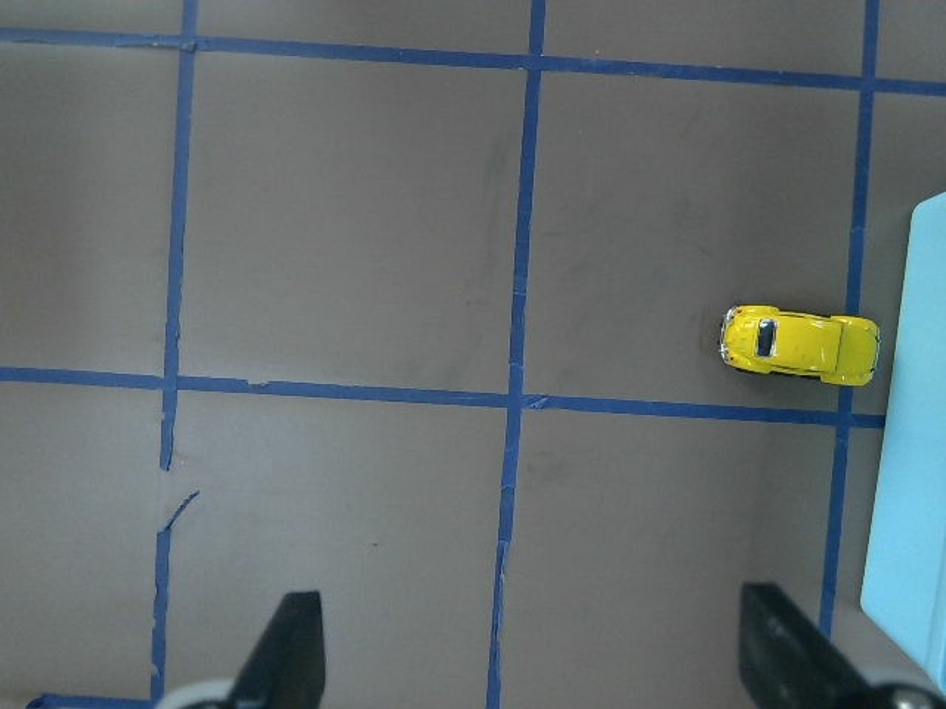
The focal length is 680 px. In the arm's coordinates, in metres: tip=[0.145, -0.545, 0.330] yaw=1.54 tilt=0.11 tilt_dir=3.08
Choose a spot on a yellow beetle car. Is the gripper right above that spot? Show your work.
Yellow beetle car: pixel (763, 338)
Where the gripper would land: (494, 443)
Gap right in the picture ~ 0.181 m
Gap up in the picture ~ 0.071 m
Picture right, in the arm's axes = (cos(yaw), sin(yaw)) = (cos(1.54), sin(1.54)) = (0.031, 1.000)
Picture up, in the arm's axes = (-sin(yaw), cos(yaw)) = (-1.000, 0.031)
Move = gap right * picture right + gap up * picture up = 0.181 * (0.031, 1.000) + 0.071 * (-1.000, 0.031) = (-0.065, 0.183) m
Target = tip + move = (0.145, -0.545) + (-0.065, 0.183) = (0.080, -0.362) m
Distance to move = sqrt((-0.065)**2 + 0.183**2) = 0.194 m
Lined up (within 0.02 m)? 0.194 >= 0.02, so no
